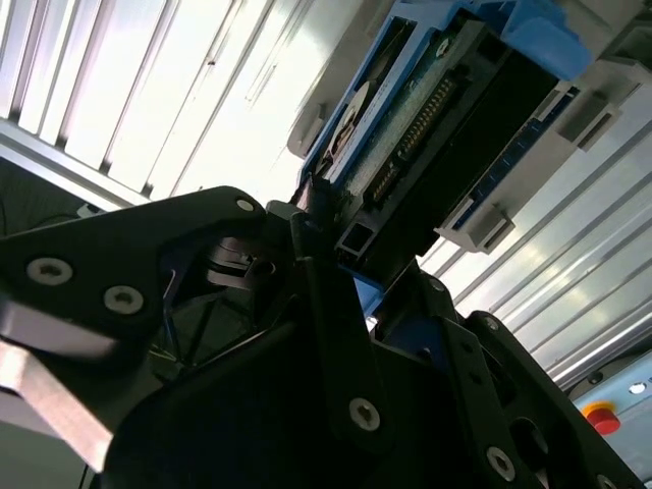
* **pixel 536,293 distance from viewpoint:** 41.6 centimeters
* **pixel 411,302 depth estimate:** 12.3 centimeters
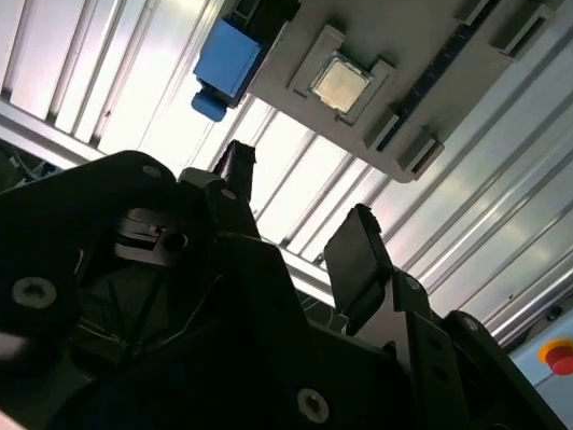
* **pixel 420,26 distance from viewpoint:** 31.7 centimeters
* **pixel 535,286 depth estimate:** 44.4 centimeters
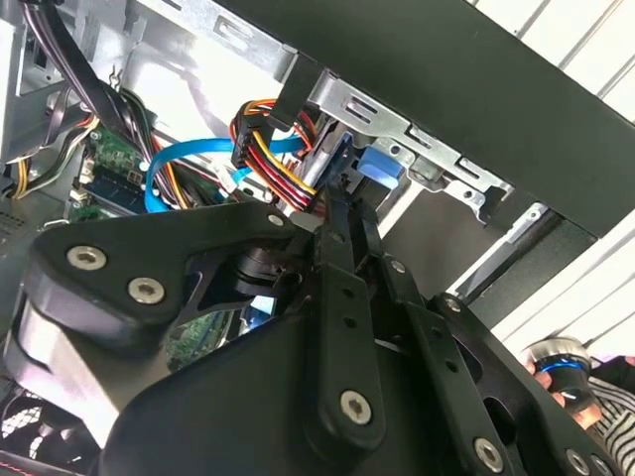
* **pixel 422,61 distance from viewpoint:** 11.9 centimeters
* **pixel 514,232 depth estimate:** 15.6 centimeters
